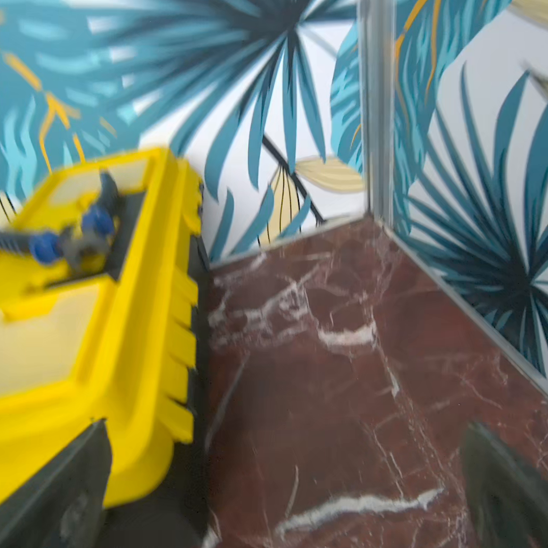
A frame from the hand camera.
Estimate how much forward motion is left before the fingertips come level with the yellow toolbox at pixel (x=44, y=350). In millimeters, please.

The yellow toolbox: 84mm.

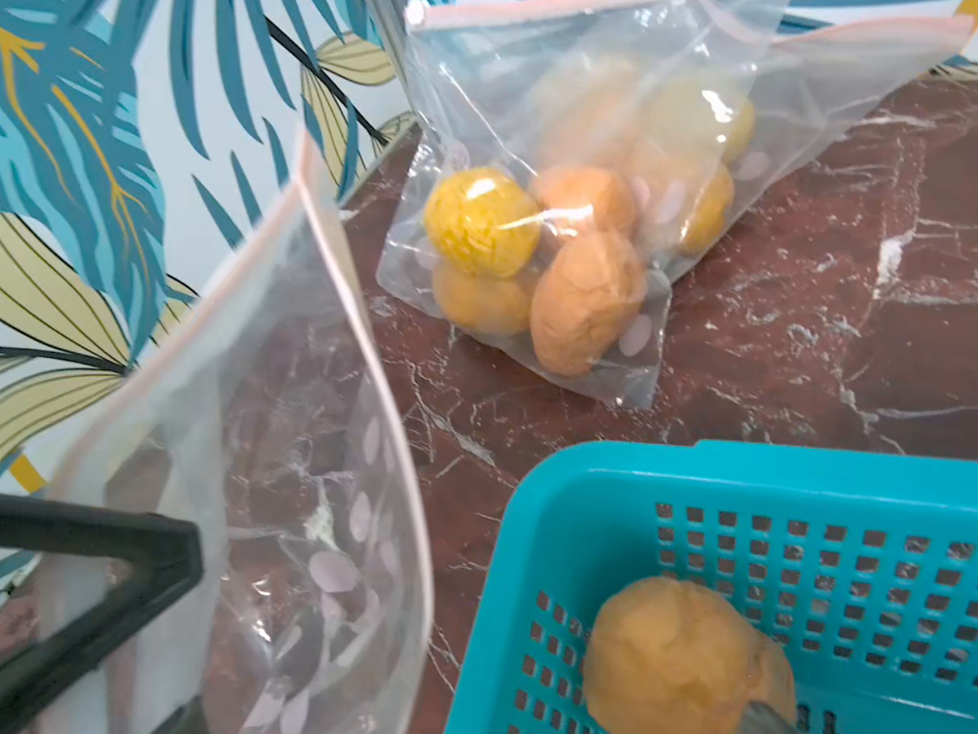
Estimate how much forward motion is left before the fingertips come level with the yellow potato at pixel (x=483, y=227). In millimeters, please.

The yellow potato at pixel (x=483, y=227): 260mm.

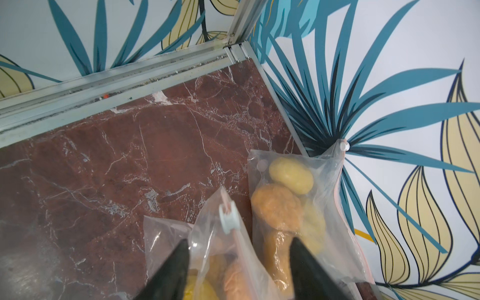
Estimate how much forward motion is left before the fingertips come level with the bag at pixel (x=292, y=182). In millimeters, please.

The bag at pixel (x=292, y=182): 160mm.

